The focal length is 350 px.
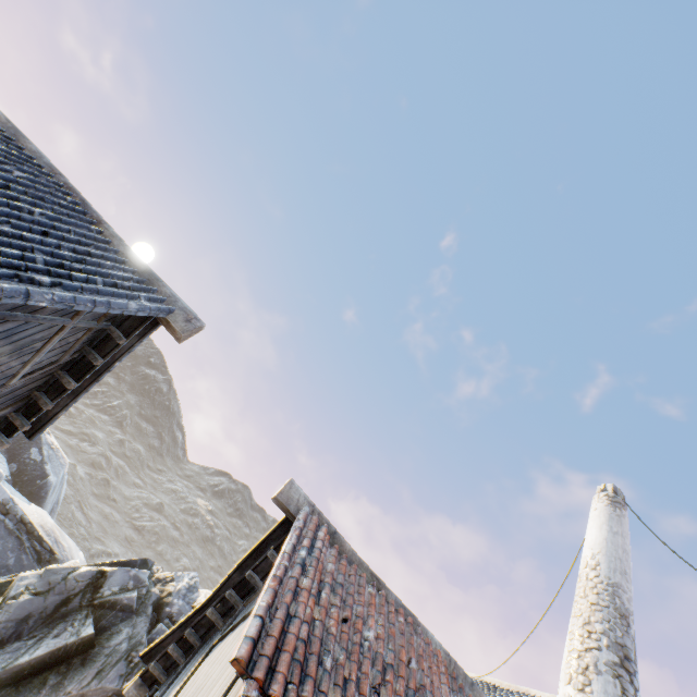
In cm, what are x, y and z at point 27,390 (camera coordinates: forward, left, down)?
(464, 427, 56)

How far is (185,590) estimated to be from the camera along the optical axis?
10.8 meters

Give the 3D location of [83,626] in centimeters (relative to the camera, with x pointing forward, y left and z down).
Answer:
(837, 637, 668)

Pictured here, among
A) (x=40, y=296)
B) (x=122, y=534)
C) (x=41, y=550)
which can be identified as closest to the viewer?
(x=40, y=296)

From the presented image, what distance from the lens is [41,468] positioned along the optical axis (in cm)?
1961

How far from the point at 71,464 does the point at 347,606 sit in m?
53.7

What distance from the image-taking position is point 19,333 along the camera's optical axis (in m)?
3.78

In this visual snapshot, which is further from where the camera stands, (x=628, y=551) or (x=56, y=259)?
(x=628, y=551)

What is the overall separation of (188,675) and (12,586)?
8378 millimetres

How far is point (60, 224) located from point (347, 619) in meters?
5.81

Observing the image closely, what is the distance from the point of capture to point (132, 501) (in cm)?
5697

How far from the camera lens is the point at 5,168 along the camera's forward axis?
415 cm

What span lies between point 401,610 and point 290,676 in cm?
260

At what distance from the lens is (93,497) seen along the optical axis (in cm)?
4622

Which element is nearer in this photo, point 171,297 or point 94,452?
point 171,297

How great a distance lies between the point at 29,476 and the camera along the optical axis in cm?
1912

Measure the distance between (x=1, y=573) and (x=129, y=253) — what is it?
12.4 metres

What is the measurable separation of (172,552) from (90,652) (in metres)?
57.5

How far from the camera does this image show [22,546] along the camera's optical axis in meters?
11.2

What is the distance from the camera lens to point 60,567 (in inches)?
373

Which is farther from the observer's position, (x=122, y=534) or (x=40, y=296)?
(x=122, y=534)

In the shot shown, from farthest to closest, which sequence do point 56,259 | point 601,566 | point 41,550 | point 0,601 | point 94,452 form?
point 94,452 > point 41,550 > point 0,601 > point 601,566 > point 56,259

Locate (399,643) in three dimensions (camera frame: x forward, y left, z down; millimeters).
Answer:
(4516, -656, 3817)
